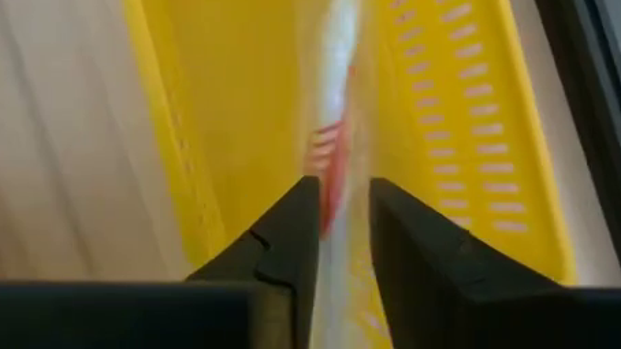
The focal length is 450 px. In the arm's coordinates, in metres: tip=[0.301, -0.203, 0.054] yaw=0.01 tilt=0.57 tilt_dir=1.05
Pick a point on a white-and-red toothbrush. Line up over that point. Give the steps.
White-and-red toothbrush: pixel (334, 115)
Where the gripper would land: (326, 190)
Offset right in the image ≈ 0.008 m
Offset up in the image ≈ 0.024 m
Image right, in the arm's axes = (cos(yaw), sin(yaw)) = (cos(0.01), sin(0.01)) = (1.000, 0.010)
Image up, in the arm's axes = (-sin(yaw), cos(yaw)) = (-0.010, 1.000)
Move = offset right × image right + offset up × image up = 0.008 × (1.000, 0.010) + 0.024 × (-0.010, 1.000) = (0.008, 0.024) m
Target = tip + move = (0.301, -0.203) + (0.008, 0.024) = (0.309, -0.179) m
Length of the move = √(0.008² + 0.024²) = 0.025 m
Lined up already (within 0.02 m)? 0.025 ≥ 0.02, so no
